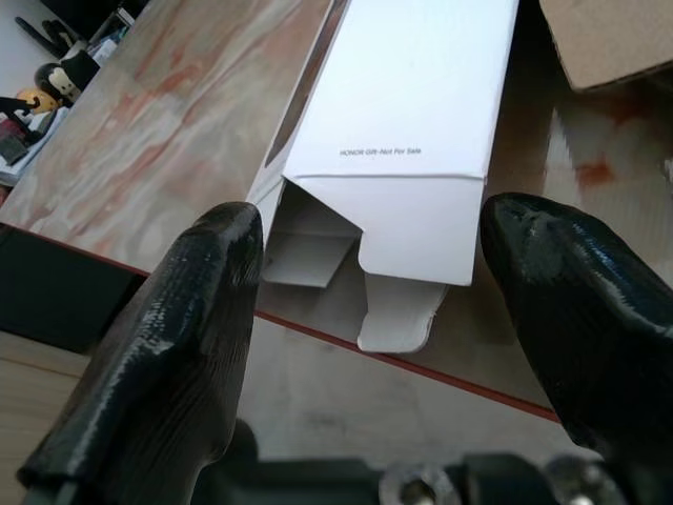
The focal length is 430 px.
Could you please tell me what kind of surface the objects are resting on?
A glossy, marble-patterned tabletop

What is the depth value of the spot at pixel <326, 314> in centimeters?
13.0cm

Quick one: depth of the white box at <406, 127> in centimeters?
10.7cm

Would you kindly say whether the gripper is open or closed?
It is open

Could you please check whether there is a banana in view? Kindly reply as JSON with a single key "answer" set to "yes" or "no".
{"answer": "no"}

